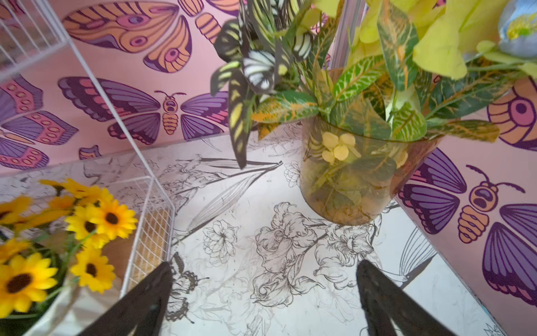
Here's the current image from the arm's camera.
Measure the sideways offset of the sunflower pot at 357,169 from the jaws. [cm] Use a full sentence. Lining my fingers up with the sunflower pot at 357,169 takes a sideways move of 10.4 centimetres to the right.
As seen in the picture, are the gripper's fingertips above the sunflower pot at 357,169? No.
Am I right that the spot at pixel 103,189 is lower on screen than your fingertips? No.
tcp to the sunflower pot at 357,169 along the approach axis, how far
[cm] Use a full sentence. Counting only the direction the gripper points, the sunflower pot at 357,169 is ahead of the jaw tips by 12.8 centimetres.
